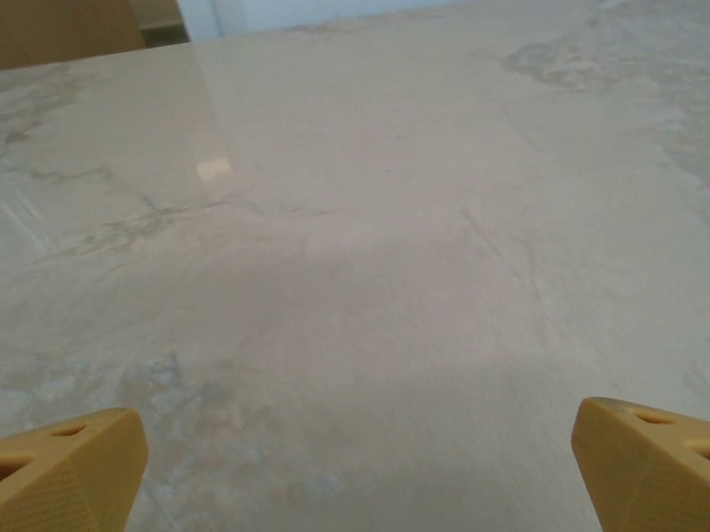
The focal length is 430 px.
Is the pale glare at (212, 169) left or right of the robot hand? left
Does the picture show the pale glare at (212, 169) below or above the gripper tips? above
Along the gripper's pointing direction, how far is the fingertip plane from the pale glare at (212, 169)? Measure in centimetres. 19.0
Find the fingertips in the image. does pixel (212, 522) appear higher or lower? lower
